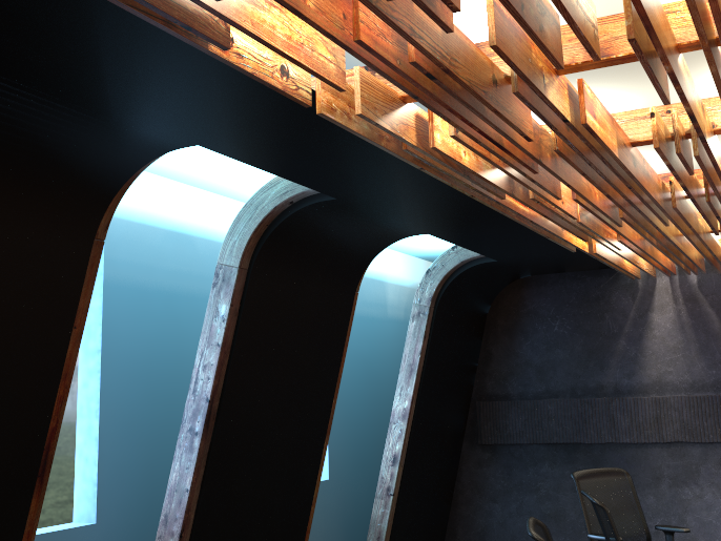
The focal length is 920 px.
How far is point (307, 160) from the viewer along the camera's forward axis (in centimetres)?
483

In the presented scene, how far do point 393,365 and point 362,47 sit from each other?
8.09m

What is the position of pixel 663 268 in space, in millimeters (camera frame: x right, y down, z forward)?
(2962, -29, 9084)

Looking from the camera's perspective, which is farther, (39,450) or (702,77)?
(702,77)

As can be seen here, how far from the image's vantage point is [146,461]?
680cm

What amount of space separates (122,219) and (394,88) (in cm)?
334

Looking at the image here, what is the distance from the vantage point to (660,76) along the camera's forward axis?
348cm

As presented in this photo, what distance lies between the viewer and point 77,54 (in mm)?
3265

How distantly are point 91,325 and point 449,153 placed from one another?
328 centimetres

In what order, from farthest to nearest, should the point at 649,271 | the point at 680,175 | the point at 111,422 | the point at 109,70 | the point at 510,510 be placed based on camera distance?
the point at 510,510 > the point at 649,271 > the point at 111,422 > the point at 680,175 > the point at 109,70

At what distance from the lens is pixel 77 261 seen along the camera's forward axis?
462 cm

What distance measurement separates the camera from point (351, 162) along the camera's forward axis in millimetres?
4906

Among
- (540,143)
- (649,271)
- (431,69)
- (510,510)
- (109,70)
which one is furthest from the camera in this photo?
(510,510)

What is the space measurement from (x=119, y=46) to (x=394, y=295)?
808 centimetres

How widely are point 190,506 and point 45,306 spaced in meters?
2.00

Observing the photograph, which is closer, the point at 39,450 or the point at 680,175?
the point at 39,450

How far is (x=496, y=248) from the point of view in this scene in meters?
7.99

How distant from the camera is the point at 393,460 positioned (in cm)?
888

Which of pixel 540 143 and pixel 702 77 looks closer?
pixel 540 143

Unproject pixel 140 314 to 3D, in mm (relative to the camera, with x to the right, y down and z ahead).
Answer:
(-1627, 321, 6853)

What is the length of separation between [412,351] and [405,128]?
5.05m

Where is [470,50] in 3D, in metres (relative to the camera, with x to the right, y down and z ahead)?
(0.42, -0.83, 3.44)

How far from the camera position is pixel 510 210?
5.80m
